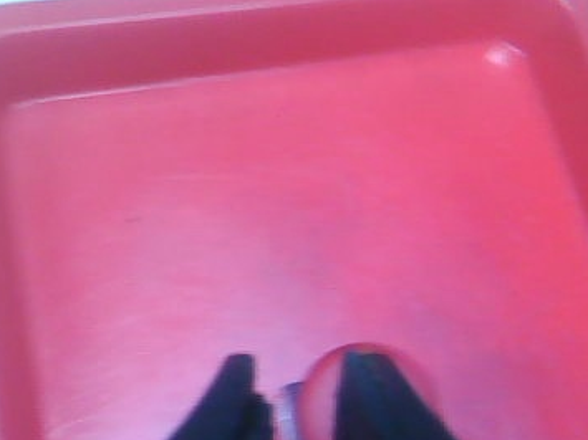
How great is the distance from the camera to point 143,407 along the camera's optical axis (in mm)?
276

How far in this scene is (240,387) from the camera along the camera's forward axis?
0.359ft

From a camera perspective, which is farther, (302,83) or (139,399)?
(302,83)

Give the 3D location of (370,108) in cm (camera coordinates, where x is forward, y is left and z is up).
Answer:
(33.0, -3.1, 4.5)

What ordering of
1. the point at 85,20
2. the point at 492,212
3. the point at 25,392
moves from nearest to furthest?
the point at 25,392 < the point at 85,20 < the point at 492,212

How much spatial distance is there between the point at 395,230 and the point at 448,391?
63mm

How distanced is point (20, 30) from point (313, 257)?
5.21 inches

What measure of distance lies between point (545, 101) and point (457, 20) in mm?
50

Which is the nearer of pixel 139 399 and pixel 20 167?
pixel 139 399

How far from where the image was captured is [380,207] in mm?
314

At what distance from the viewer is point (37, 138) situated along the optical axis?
1.012 ft

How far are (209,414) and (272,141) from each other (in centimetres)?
22.5

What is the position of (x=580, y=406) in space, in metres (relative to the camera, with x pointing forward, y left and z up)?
(0.292, -0.104, -0.067)

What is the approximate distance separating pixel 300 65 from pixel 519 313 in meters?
0.131

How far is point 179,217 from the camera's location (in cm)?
30.4

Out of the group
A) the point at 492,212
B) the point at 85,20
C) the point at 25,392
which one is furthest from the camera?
the point at 492,212

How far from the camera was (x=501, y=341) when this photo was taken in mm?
299

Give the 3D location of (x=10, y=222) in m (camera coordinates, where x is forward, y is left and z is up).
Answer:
(0.291, 0.100, -0.001)

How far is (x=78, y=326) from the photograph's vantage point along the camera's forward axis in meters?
0.284

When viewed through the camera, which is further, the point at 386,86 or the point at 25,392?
the point at 386,86

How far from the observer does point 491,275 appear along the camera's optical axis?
30.8cm

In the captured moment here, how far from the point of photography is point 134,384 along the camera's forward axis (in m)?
0.279

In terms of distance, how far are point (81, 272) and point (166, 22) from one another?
0.315ft
